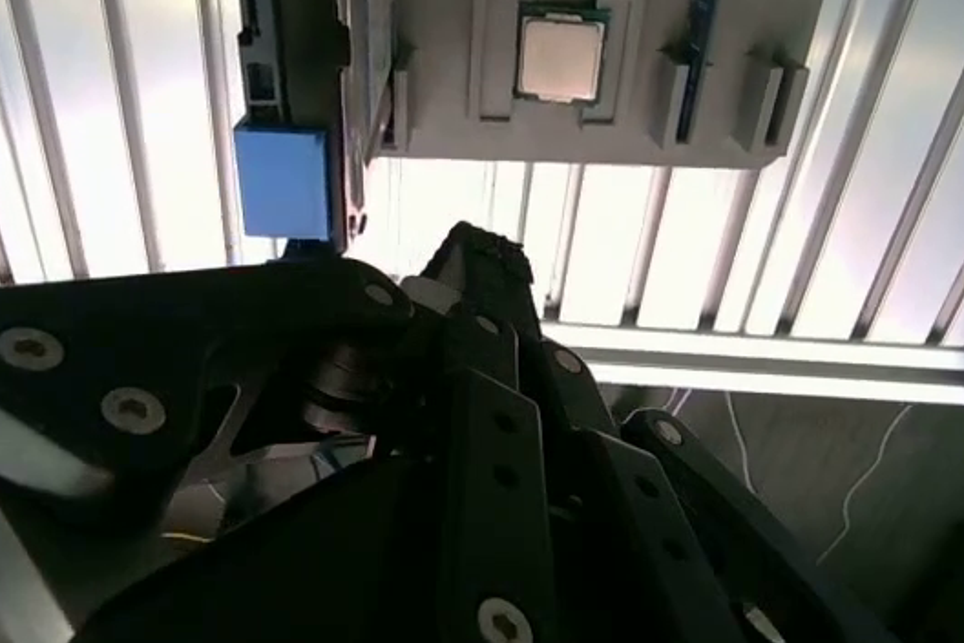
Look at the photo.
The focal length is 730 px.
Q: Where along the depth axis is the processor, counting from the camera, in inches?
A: 11.3 inches
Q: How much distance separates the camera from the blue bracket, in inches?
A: 6.5 inches
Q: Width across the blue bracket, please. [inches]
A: 0.8 inches
